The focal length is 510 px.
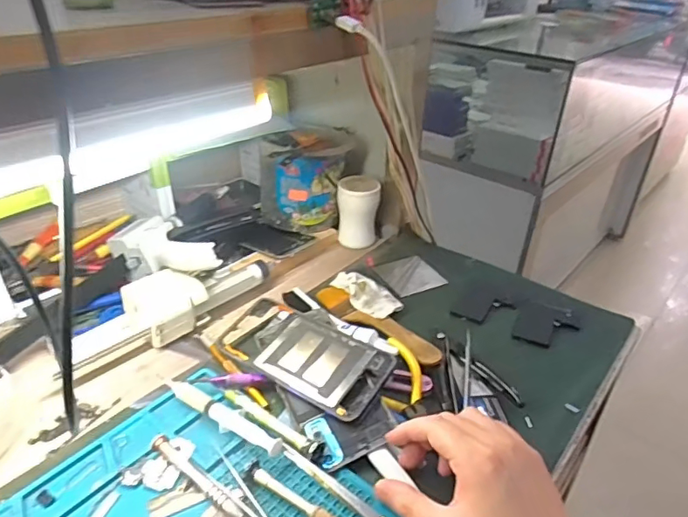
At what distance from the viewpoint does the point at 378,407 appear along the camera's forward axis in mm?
419

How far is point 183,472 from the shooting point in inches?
14.90

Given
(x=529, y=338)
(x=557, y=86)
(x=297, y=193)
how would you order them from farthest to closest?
1. (x=557, y=86)
2. (x=297, y=193)
3. (x=529, y=338)

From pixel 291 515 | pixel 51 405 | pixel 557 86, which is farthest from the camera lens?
pixel 557 86

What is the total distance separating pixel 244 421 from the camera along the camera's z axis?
0.41 m

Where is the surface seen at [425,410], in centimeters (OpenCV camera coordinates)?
(6.9, 12.8, 42.8)

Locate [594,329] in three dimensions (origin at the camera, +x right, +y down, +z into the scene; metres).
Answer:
(0.260, 0.074, 0.529)

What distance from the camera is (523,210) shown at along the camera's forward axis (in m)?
1.21

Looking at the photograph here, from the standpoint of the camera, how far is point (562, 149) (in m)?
1.15

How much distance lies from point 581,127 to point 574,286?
1082 millimetres

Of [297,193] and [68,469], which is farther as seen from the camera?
[297,193]

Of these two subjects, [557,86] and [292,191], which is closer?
[292,191]

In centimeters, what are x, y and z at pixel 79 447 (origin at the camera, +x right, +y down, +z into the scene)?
(-20.9, 14.9, 40.2)

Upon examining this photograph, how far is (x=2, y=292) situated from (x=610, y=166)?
76.30 inches

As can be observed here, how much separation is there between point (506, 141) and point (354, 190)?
0.69 metres

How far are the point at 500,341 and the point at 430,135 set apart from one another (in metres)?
0.87

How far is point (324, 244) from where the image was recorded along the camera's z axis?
25.67 inches

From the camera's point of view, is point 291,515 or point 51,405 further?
point 51,405

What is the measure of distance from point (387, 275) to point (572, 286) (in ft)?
5.71

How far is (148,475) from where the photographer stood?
1.239 ft

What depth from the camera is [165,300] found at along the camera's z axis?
50.0 cm

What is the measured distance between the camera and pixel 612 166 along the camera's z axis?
1876 mm

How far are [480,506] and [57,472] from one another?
0.31 metres
